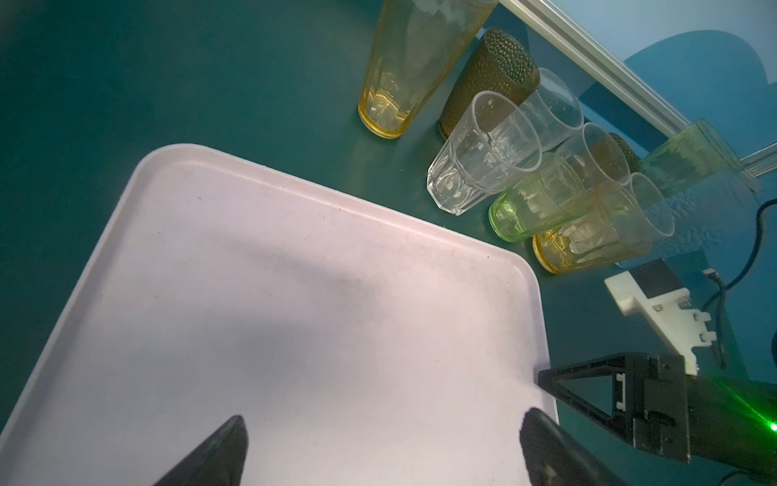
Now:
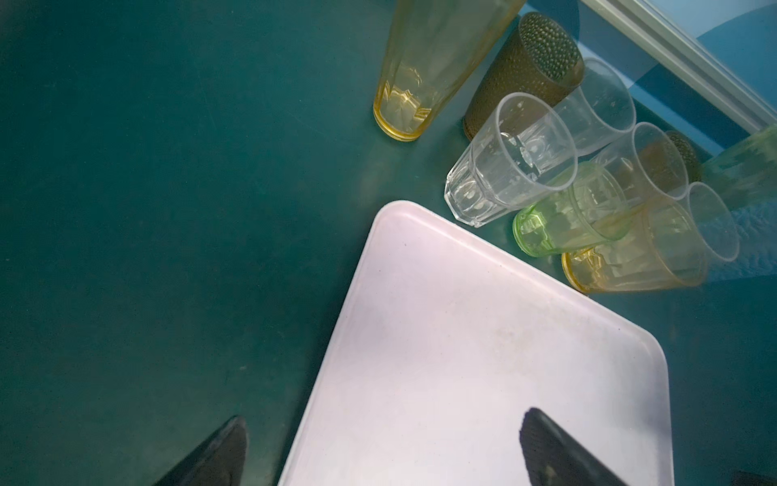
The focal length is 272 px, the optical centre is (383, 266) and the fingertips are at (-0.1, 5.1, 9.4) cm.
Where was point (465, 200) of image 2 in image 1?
[446, 190]
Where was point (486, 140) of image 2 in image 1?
[462, 134]
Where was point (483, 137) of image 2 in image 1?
[459, 132]
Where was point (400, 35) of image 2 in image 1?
[383, 43]
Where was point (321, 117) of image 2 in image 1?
[310, 115]
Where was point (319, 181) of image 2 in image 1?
[312, 171]
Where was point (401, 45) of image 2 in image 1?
[384, 53]
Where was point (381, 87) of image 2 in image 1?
[366, 91]
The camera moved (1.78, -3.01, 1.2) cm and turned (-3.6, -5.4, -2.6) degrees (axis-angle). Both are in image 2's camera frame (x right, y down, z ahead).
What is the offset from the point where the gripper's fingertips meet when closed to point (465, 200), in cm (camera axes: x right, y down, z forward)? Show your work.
Match in image 1: (446, 190)
Lens distortion: small
With the camera's turn undone = (446, 190) rotated by (3.6, 5.4, 2.6) degrees = (479, 173)
Disparity in y = 173 - 200 = -27 px
Pixels from centre = 173 - 266 = -93 px
Depth = (focal length * move down - pixels from centre * move ahead) / disparity = (272 * (-3.01) - (-93) * 1.2) / (-27) = (-818.72 - (-111.6)) / (-27) = -707.12 / (-27) = 26.2 cm
Right of the camera ≈ 8.0 cm
Down from the camera ≈ -5.9 cm
From the fingertips = (right, down, depth) - fingertips = (8.0, -5.9, 26.2) - (-0.1, 5.1, 9.4) = (8.1, -11.0, 16.8) cm
Between the fingers? no
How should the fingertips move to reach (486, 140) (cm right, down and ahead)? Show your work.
Match in image 1: (462, 134)
Lens distortion: small, but non-square pixels can throw off triangulation
Depth ≈ 21.5 cm
Right of the camera ≈ 8.2 cm
Down from the camera ≈ -9.3 cm
From the fingertips = (right, down, depth) - fingertips = (8.2, -9.3, 21.5) - (-0.1, 5.1, 9.4) = (8.3, -14.4, 12.1) cm
Between the fingers? no
